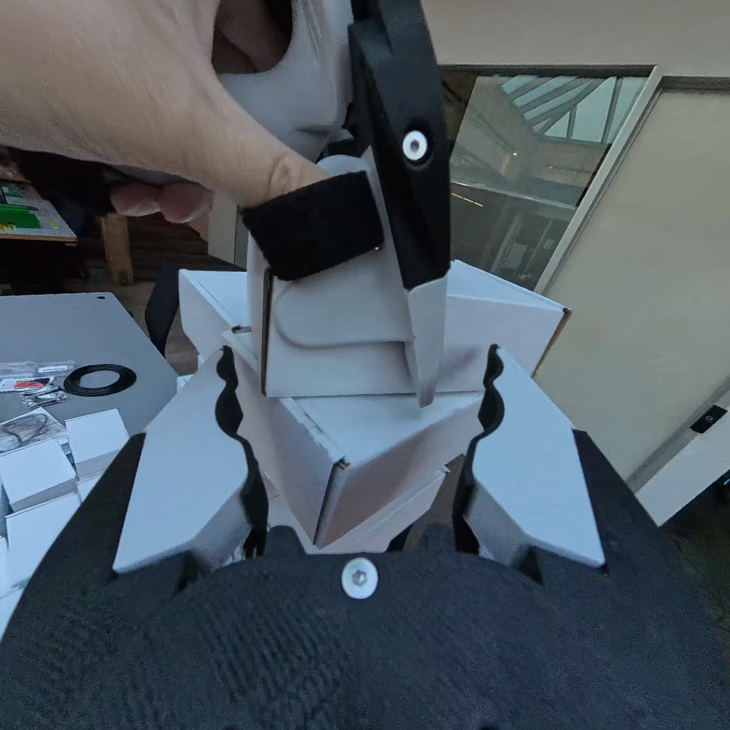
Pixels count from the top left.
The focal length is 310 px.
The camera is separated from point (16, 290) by 233 cm.
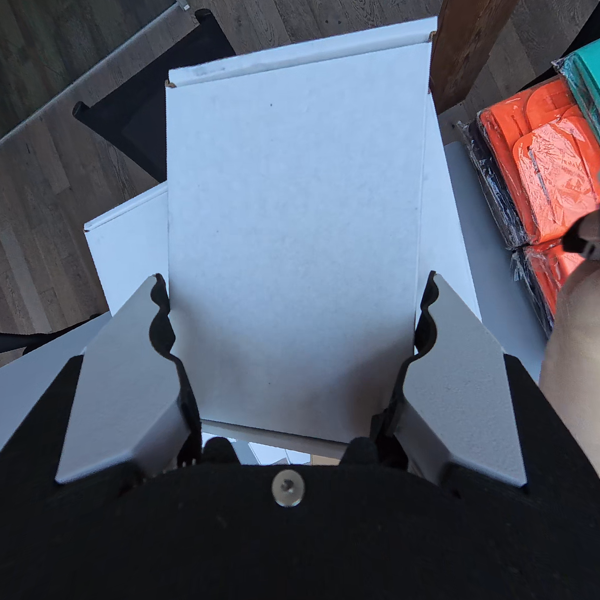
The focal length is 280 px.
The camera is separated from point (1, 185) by 217 cm.
